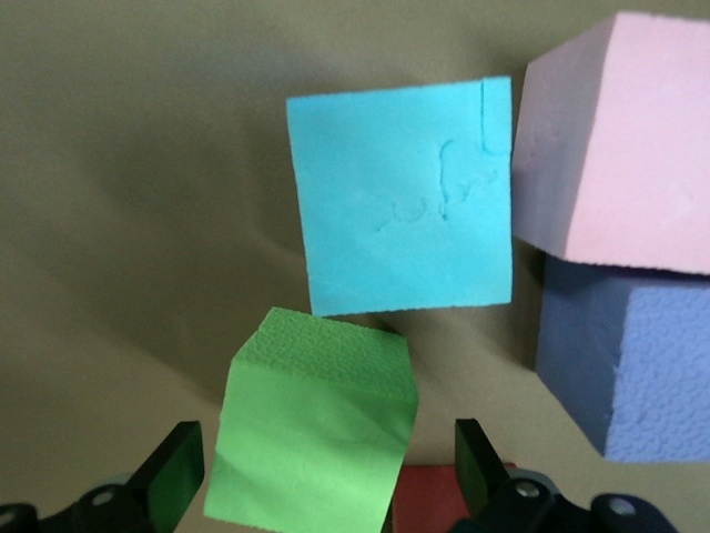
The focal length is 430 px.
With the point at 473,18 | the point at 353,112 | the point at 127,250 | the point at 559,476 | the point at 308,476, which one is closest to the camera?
the point at 353,112

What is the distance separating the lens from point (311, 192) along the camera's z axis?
11.5 centimetres

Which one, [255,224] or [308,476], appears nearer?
[308,476]

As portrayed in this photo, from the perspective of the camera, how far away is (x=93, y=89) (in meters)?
0.166

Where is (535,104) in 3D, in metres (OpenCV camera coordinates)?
(0.062, -0.057, 0.150)

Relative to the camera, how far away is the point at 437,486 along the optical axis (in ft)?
0.625

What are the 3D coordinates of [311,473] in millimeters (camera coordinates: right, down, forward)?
(-14, 63, 131)

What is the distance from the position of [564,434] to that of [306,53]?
0.652ft

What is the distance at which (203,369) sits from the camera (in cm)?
19.4

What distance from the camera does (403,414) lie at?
0.126 meters

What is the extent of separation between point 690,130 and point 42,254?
0.772 feet

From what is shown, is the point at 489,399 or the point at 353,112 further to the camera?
the point at 489,399

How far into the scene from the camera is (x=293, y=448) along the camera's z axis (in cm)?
13.0

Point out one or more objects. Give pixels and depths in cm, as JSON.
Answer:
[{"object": "tilted green block", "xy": [316, 438], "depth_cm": 12.9}]

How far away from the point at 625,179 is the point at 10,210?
0.744ft

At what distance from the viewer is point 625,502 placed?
0.312 feet

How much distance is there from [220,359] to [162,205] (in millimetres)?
71

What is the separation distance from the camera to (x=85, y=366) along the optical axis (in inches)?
7.71
